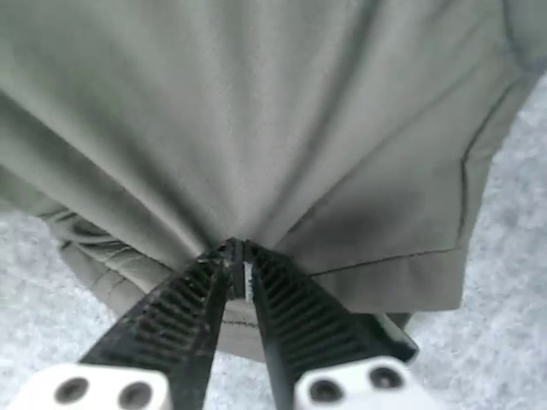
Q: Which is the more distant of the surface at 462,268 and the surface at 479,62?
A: the surface at 462,268
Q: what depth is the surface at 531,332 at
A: ~6.0 inches
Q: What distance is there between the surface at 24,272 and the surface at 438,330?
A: ~6.4 inches
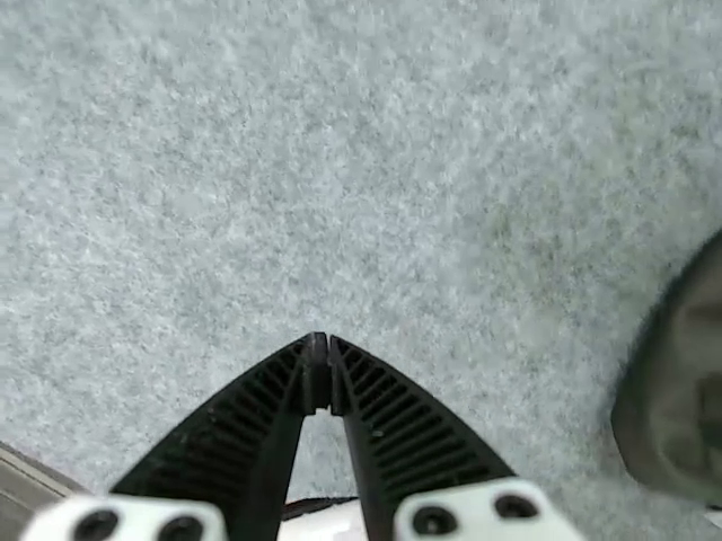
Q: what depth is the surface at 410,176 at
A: ~8.4 inches
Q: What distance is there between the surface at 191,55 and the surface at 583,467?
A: ~10.2 inches
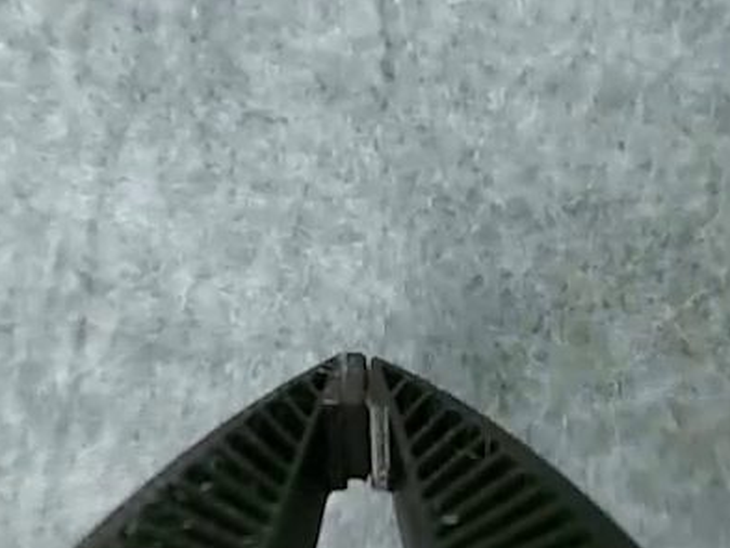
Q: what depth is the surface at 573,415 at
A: ~5.6 inches
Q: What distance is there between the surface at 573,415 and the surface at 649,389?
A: ~0.5 inches
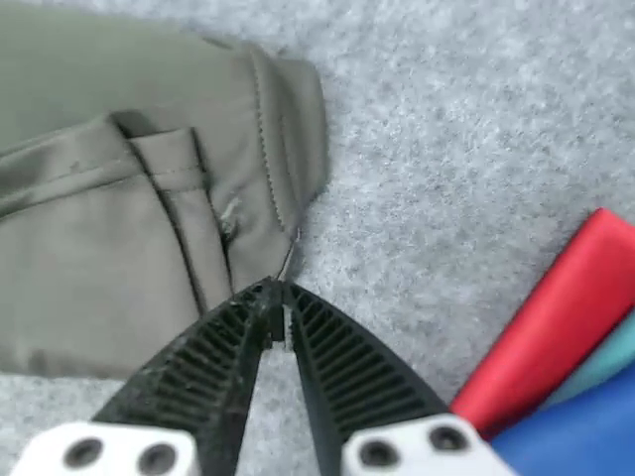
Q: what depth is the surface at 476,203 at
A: ~6.5 inches
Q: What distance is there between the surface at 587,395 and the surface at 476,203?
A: ~2.9 inches
